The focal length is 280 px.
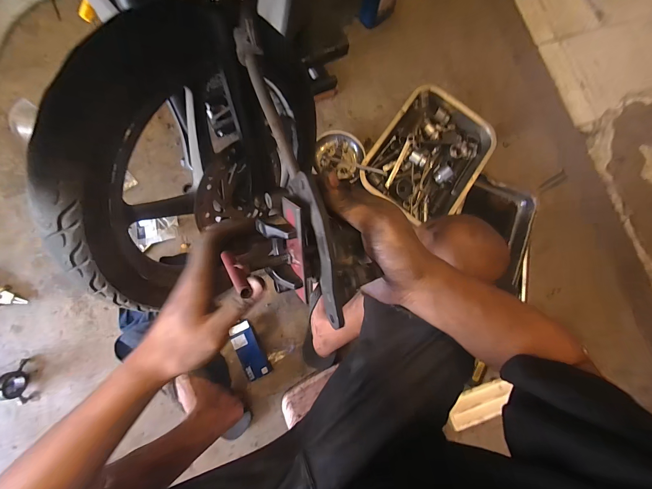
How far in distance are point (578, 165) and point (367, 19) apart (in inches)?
32.44

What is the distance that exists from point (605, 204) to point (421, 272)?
1.081 meters

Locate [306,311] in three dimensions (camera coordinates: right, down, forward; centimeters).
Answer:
(-4.9, 17.1, 71.6)

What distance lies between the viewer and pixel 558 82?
1054 mm

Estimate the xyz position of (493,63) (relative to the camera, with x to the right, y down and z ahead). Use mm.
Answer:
(567, -612, 948)

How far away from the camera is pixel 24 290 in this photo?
2.187ft

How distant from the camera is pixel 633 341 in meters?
0.843

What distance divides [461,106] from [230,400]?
3.186 feet

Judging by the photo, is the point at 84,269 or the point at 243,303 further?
the point at 84,269

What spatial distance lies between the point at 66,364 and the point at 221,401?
399mm

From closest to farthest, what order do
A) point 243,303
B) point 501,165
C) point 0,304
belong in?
point 243,303
point 0,304
point 501,165

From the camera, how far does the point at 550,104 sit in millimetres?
958

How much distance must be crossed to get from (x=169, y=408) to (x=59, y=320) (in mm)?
341

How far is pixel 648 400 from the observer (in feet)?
2.862

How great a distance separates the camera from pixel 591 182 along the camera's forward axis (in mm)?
914

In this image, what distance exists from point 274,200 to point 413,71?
925mm

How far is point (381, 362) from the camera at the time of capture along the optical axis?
347mm

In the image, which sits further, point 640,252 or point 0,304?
point 640,252

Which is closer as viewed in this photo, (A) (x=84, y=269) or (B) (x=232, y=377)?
(A) (x=84, y=269)

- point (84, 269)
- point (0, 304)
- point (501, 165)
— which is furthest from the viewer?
point (501, 165)

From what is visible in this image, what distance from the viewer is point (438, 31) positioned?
0.913 m

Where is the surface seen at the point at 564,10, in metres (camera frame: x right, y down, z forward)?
(0.902, -0.886, 1.058)

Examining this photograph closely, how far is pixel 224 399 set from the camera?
61.5 cm
